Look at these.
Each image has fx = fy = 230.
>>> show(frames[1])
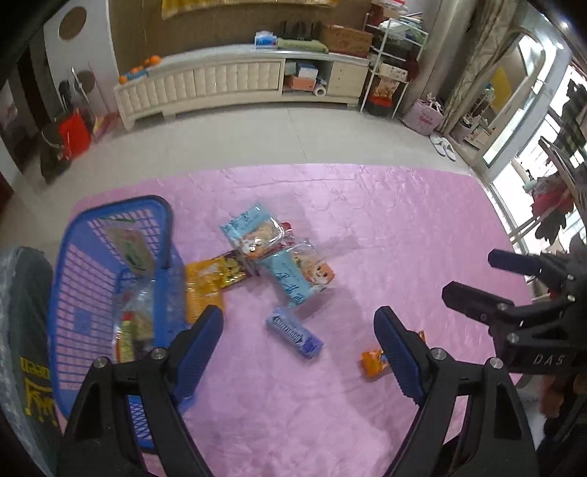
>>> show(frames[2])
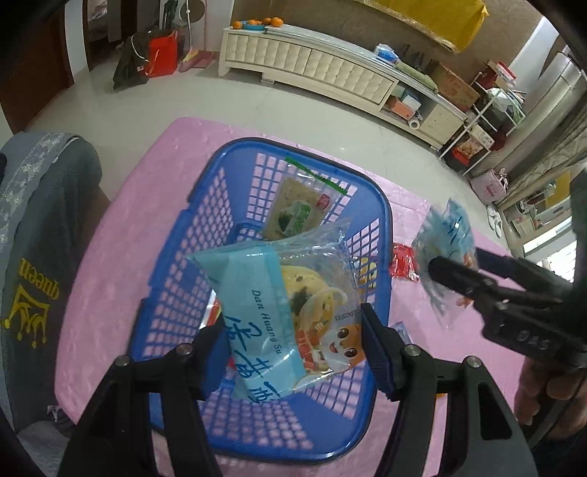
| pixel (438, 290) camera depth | 5.8 inches |
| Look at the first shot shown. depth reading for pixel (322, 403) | 9.5 inches |
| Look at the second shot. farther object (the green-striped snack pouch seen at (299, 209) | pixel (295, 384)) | the green-striped snack pouch seen at (299, 209) |
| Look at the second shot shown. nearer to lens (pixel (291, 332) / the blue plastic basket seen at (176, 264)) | pixel (291, 332) |
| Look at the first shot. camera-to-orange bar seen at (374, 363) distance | 10.2 inches |
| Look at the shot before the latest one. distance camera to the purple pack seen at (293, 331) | 10.6 inches |
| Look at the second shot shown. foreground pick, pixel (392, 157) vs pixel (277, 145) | pixel (277, 145) |
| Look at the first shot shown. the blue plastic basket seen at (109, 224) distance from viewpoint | 8.2 inches |
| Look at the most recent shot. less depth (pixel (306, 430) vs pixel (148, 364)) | pixel (148, 364) |
